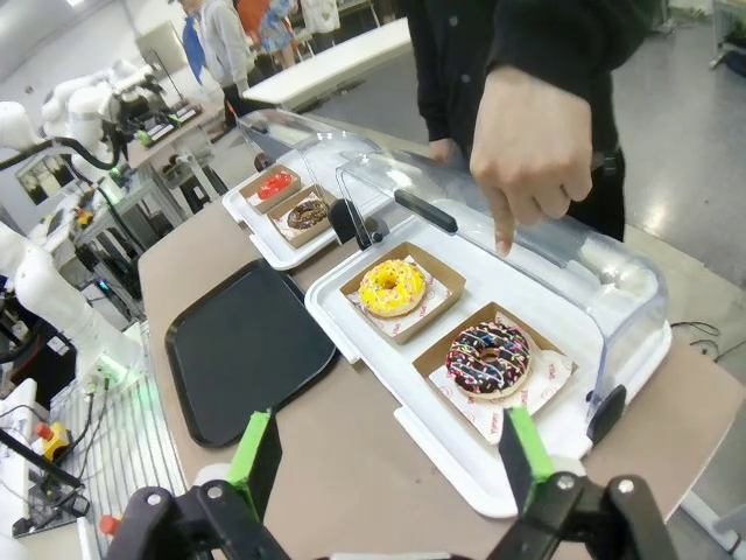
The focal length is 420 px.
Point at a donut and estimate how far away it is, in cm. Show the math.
Location: (392, 288)
Opposite edges: (359, 288), (424, 288)
Size in pixels = 424 - 359 = 65 px
Real size ≈ 9.3 cm
Depth = focal length * real size / size in pixels = 420 * 9.3 / 65 = 60.1 cm
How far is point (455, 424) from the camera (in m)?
0.440
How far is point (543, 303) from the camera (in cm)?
50.6
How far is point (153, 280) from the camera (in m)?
0.922
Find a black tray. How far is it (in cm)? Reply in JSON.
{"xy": [247, 347], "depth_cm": 65.2}
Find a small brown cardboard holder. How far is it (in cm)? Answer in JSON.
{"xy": [455, 282], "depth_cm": 55.4}
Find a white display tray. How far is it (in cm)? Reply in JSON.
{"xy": [467, 461], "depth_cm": 40.5}
